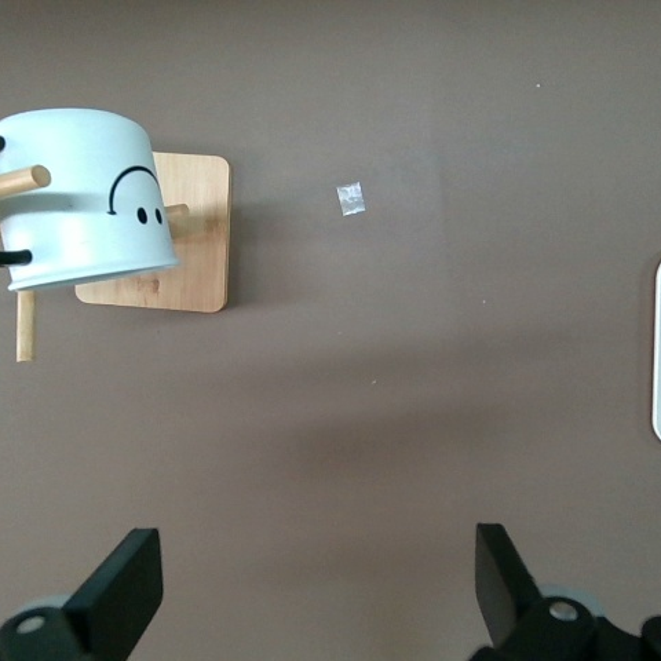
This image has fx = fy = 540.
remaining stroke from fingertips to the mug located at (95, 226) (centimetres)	12.5
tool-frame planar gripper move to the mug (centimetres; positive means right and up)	-12.7, 11.0
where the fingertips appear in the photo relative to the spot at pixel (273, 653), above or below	above
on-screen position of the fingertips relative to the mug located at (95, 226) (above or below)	below
